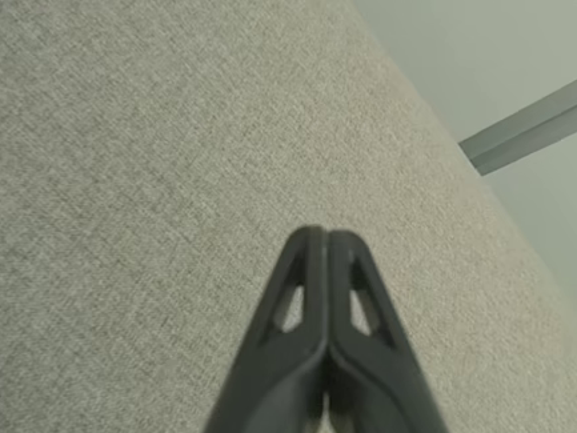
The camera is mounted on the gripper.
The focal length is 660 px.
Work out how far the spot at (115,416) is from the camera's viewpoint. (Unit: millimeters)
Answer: ~174 millimeters
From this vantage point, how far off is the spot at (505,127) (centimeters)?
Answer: ~78.6 centimeters
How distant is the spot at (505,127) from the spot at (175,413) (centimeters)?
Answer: ~68.9 centimeters
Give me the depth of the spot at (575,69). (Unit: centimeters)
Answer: ~73.0 centimeters
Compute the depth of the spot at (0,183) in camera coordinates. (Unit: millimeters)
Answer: ~174 millimeters
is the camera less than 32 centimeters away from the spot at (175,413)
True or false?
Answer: true
